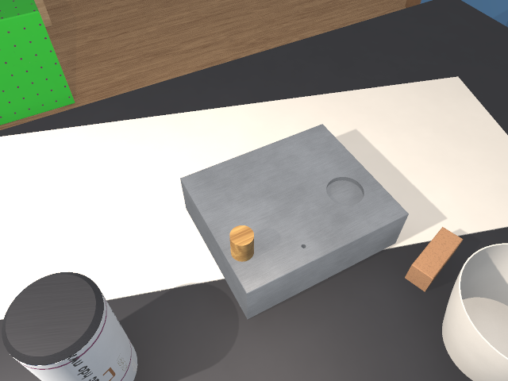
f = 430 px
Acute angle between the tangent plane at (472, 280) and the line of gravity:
10°
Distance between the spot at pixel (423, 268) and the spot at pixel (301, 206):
131 millimetres
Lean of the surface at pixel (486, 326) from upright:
90°
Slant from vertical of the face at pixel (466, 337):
8°
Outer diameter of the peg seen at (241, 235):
22 millimetres
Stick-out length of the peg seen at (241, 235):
27 millimetres
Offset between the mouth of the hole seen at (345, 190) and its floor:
6 millimetres
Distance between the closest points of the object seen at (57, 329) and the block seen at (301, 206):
103 millimetres
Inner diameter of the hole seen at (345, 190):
39 millimetres
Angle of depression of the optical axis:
50°
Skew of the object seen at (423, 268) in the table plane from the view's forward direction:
43°
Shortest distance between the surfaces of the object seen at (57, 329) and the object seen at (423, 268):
270 millimetres
